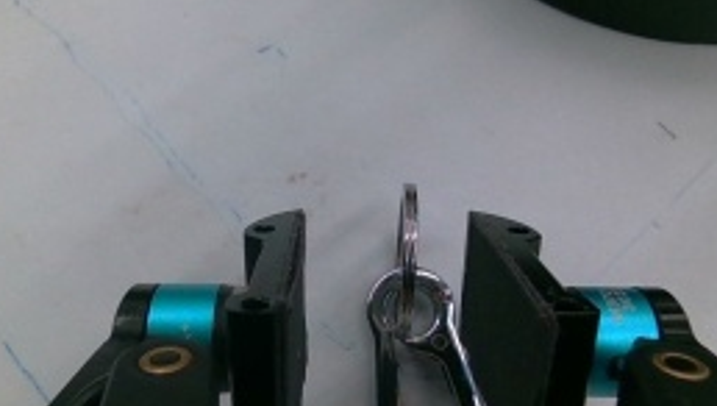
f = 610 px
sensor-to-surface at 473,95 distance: 5.9 in
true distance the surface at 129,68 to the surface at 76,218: 1.6 in
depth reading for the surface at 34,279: 5.2 in
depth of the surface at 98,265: 5.3 in
